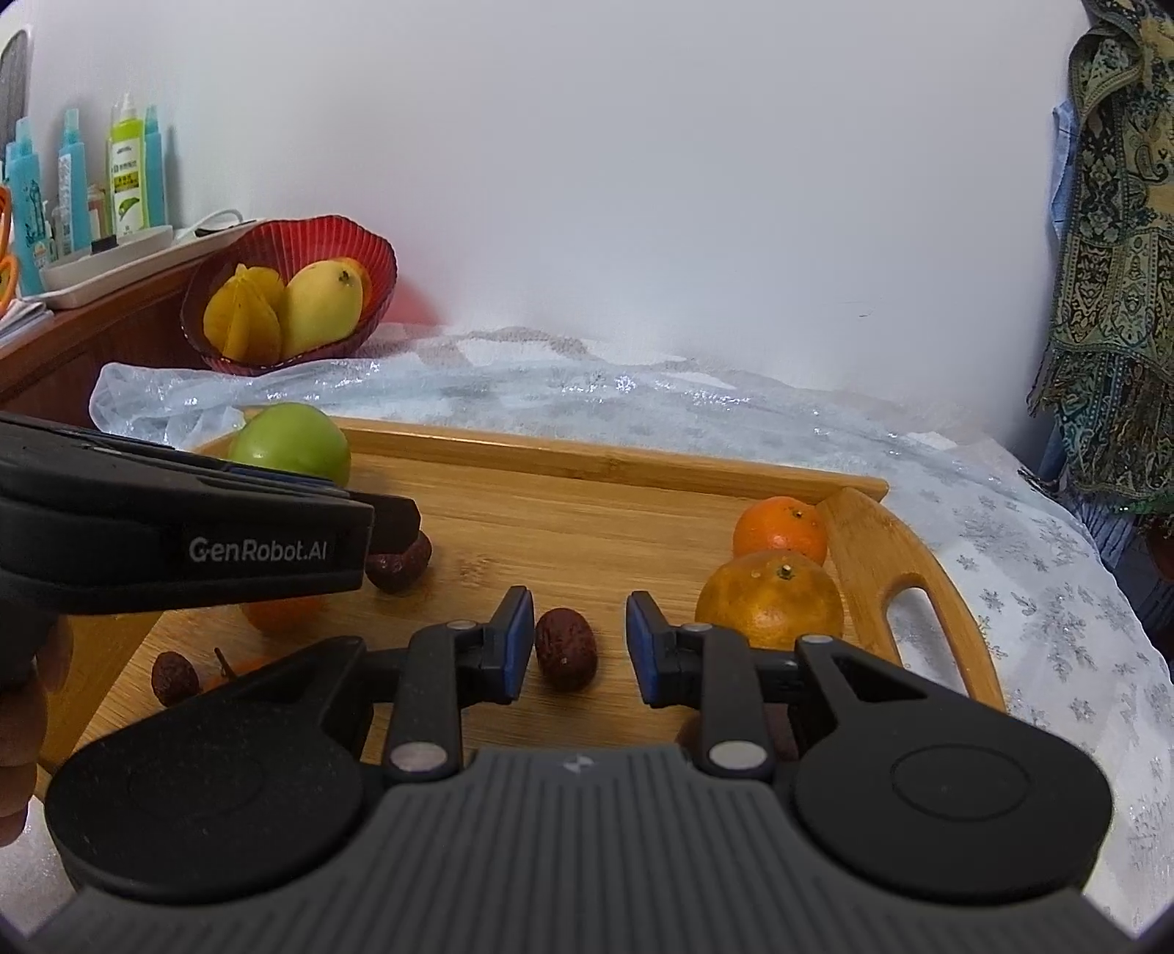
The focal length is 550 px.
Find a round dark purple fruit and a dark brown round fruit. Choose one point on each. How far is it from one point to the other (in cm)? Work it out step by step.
Round dark purple fruit: pixel (393, 571), depth ≈ 20.5 cm
Dark brown round fruit: pixel (564, 641), depth ≈ 17.9 cm
Gap across the image ≈ 7.1 cm
Depth gap = 20.5 - 17.9 = 2.6 cm
Distance = √(gap across the image² + depth gap²) = √(7.1² + 2.6²) = 7.6 cm
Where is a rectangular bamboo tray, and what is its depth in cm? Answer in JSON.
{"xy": [585, 525], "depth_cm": 25.8}
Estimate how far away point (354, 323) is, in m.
0.433
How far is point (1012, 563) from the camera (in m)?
0.264
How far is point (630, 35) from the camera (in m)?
0.403
